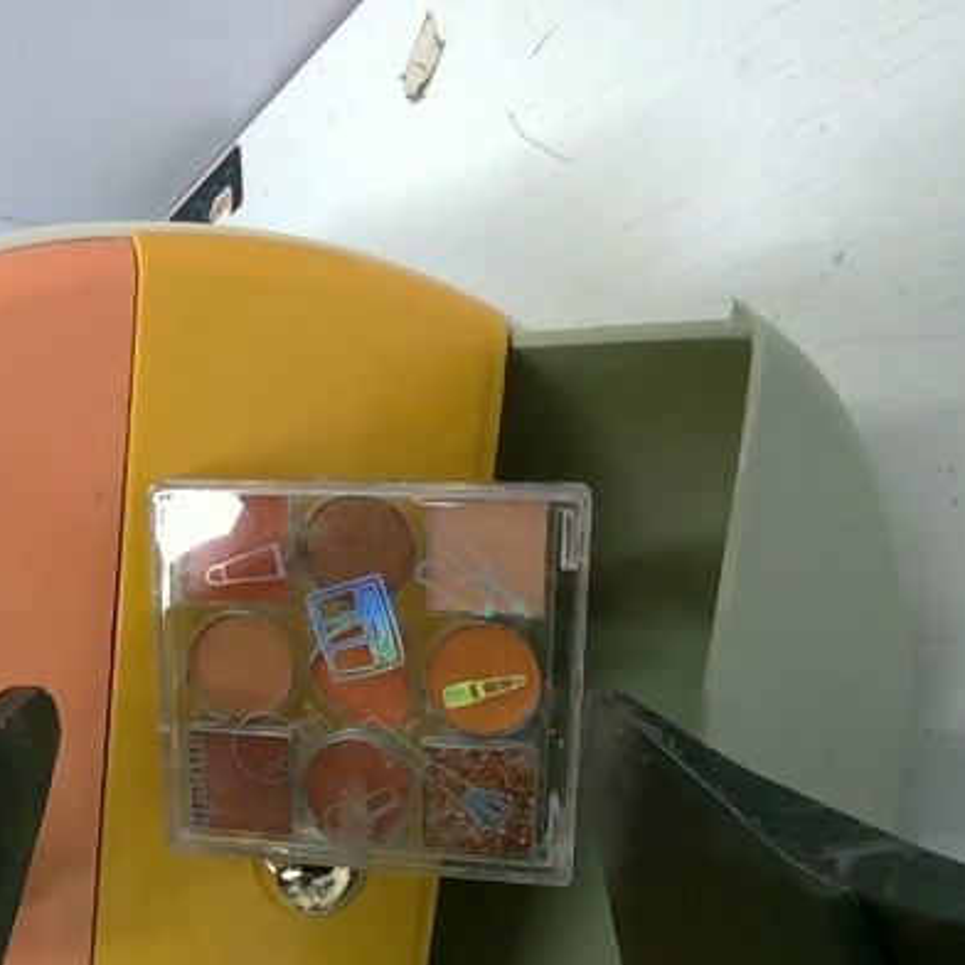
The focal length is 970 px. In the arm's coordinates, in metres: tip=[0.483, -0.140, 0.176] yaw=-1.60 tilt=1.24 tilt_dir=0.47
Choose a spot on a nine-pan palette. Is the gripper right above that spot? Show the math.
Nine-pan palette: pixel (375, 641)
Going straight down, the gripper lands at: (351, 708)
Gap right in the image: about 0.005 m
Gap up in the image: about 0.010 m
Image right, in the arm's axes = (cos(yaw), sin(yaw)) = (cos(-1.60), sin(-1.60)) = (-0.029, -1.000)
Image up, in the arm's axes = (-sin(yaw), cos(yaw)) = (1.000, -0.029)
Move = gap right * image right + gap up * image up = 0.005 * (-0.029, -1.000) + 0.010 * (1.000, -0.029) = (0.010, -0.005) m
Goal = tip + move = (0.483, -0.140) + (0.010, -0.005) = (0.493, -0.145) m
Length of the move = sqrt(0.010^2 + (-0.005)^2) = 0.011 m
Lined up (within 0.02 m)? 0.011 < 0.02, so yes
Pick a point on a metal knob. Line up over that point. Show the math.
Metal knob: pixel (313, 892)
Going straight down, the gripper lands at: (351, 708)
Gap right in the image: about -0.028 m
Gap up in the image: about -0.035 m
Image right, in the arm's axes = (cos(yaw), sin(yaw)) = (cos(-1.60), sin(-1.60)) = (-0.029, -1.000)
Image up, in the arm's axes = (-sin(yaw), cos(yaw)) = (1.000, -0.029)
Move = gap right * image right + gap up * image up = -0.028 * (-0.029, -1.000) + (-0.035) * (1.000, -0.029) = (-0.034, 0.029) m
Goal = tip + move = (0.483, -0.140) + (-0.034, 0.029) = (0.449, -0.111) m
Length of the move = sqrt((-0.034)^2 + 0.029^2) = 0.045 m
Already lined up (within 0.02 m)? 0.045 >= 0.02, so no
